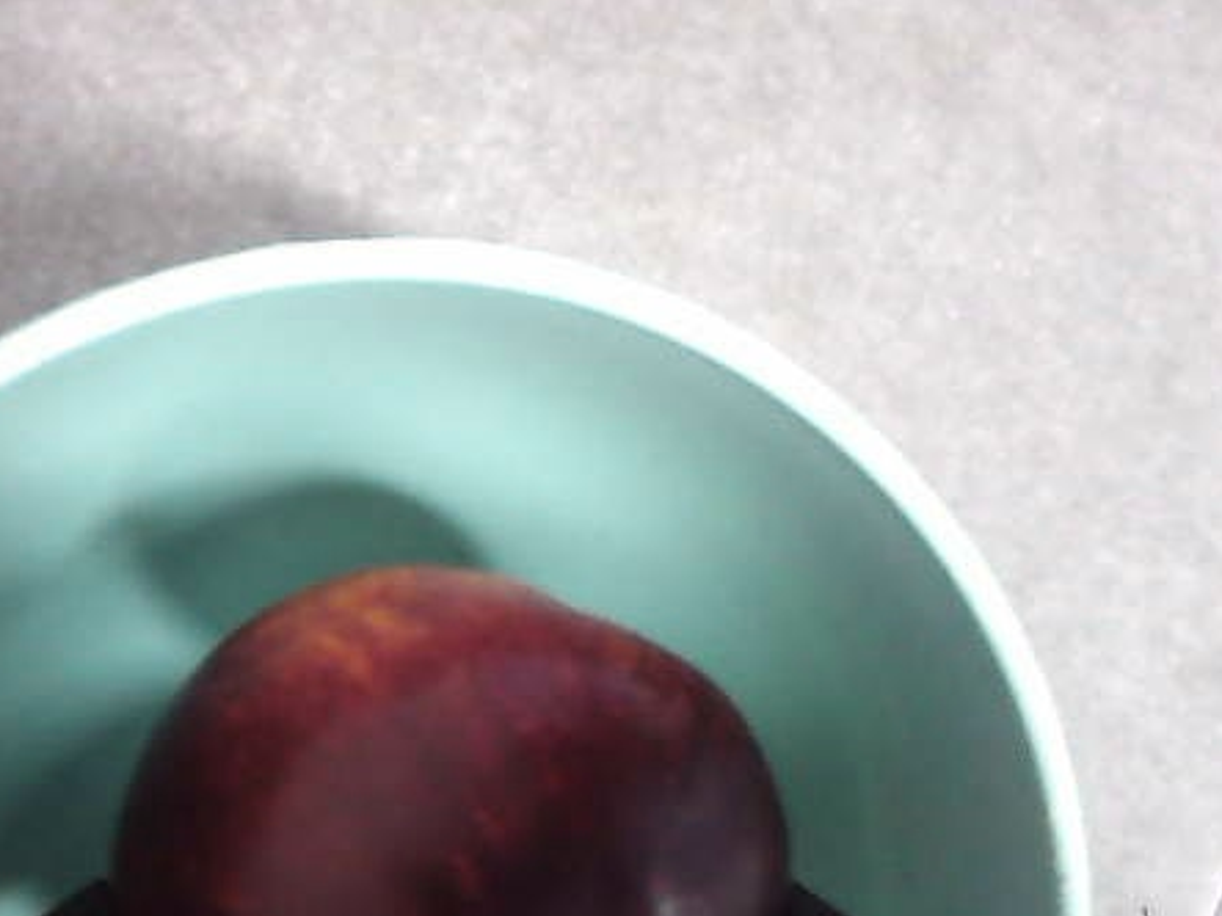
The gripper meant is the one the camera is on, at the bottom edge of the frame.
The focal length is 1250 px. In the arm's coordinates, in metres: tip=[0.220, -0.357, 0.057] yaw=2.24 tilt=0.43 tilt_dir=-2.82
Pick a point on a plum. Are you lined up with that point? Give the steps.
Plum: at (451, 911)
Spot straight below the gripper: (447, 909)
Error right in the image ≈ -0.005 m
Error up in the image ≈ 0.007 m
Image right, in the arm's axes = (cos(yaw), sin(yaw)) = (cos(2.24), sin(2.24)) = (-0.620, 0.784)
Image up, in the arm's axes = (-sin(yaw), cos(yaw)) = (-0.784, -0.620)
Move = error right * image right + error up * image up = -0.005 * (-0.620, 0.784) + 0.007 * (-0.784, -0.620) = (-0.002, -0.008) m
Goal = tip + move = (0.220, -0.357) + (-0.002, -0.008) = (0.218, -0.365) m
Distance to move = sqrt((-0.002)^2 + (-0.008)^2) = 0.008 m
Lined up (within 0.02 m)? 0.008 < 0.02, so yes
